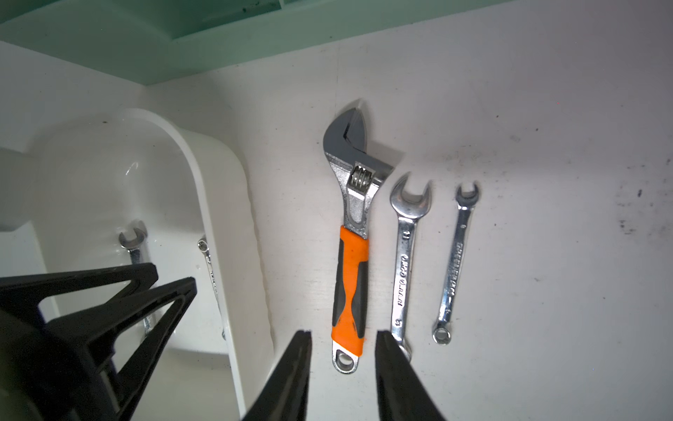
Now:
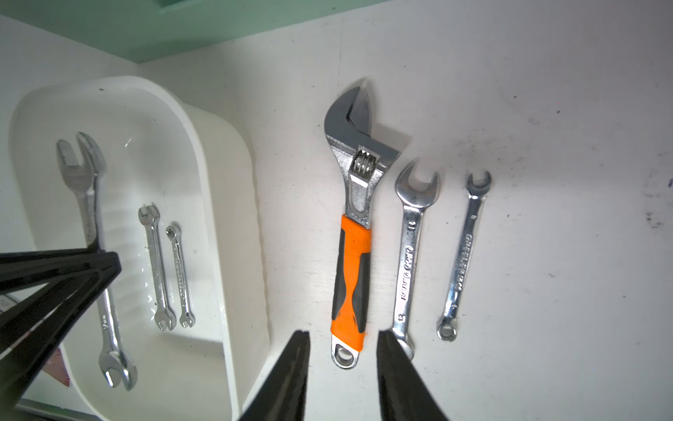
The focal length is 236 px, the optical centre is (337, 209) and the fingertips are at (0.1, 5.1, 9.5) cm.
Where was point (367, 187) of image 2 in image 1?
[363, 199]
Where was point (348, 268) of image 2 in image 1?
[347, 276]
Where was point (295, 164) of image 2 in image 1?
[295, 179]
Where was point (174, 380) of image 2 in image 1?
[183, 394]
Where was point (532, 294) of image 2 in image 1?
[520, 298]
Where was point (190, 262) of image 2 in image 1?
[194, 277]
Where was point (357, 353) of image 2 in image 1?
[356, 358]
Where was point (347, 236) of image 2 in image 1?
[346, 246]
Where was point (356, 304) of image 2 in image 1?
[355, 310]
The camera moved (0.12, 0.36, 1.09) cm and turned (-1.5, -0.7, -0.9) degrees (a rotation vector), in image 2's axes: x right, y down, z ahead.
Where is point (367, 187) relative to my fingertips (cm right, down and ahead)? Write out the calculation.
Match in image 1: (363, 199)
Lens distortion: small
Without the rotation = (363, 199) rotated by (1.5, 0.7, 0.9) degrees = (366, 193)
Shift in y = 193 - 187 = 6 px, too small to triangulate
Depth by eye ≈ 16.4 cm
Right of the camera = (x - centre x) * depth / focal length = (367 - 337) * 16.4 / 236 = 2.1 cm
Down from the camera = (y - centre y) * depth / focal length = (187 - 209) * 16.4 / 236 = -1.5 cm
Offset = (right, down, depth) - fingertips = (2.1, -1.5, 16.4) - (0.1, 5.1, 9.5) = (2.0, -6.6, 6.9) cm
Between the fingers? no
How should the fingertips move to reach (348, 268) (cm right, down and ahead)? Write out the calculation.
Match in image 1: (347, 276)
Lens distortion: small
Without the rotation = (347, 276) rotated by (1.5, 0.7, 0.9) degrees = (349, 270)
Shift in y = 270 - 268 = 2 px, too small to triangulate
Depth by eye ≈ 17.4 cm
Right of the camera ≈ 0.9 cm
Down from the camera ≈ 4.0 cm
Offset = (right, down, depth) - fingertips = (0.9, 4.0, 17.4) - (0.1, 5.1, 9.5) = (0.8, -1.1, 7.9) cm
Between the fingers? no
